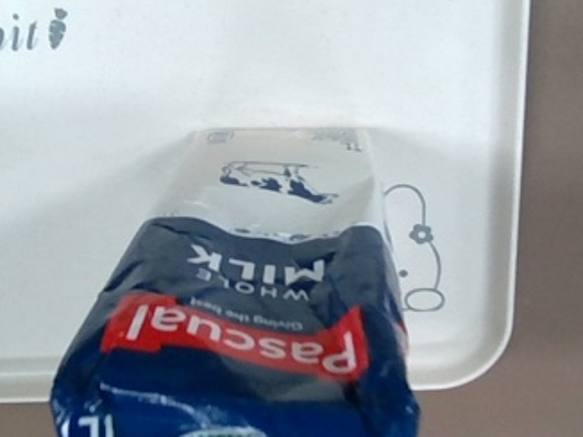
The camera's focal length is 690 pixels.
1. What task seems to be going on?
An item seems to be getting picked up from or placed on a tray.
2. what is distance of the tray seen at (61, 160) to the camera
Give it in inches. Reply in plain English.
The tray seen at (61, 160) sits 11.9 in from the camera.
3. How far is pixel (519, 292) from where the picture was taken, in inches? Reply in plain English.
The photo places pixel (519, 292) at a depth of 12.8 in.
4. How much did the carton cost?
Can't tell from the photo.
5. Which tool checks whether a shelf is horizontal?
A spirit level
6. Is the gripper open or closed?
The gripper's fingers can't be seen, so I can't tell.
7. Pixel (481, 380) and pixel (272, 253): which is further from the camera? Reply in plain English.
Seen from the camera, of pixel (481, 380) and pixel (272, 253) the further one is pixel (481, 380).
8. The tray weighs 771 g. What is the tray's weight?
771 g
9. Given 20 in, is pixel (569, 20) nearer the camera than that? Yes or no?
yes
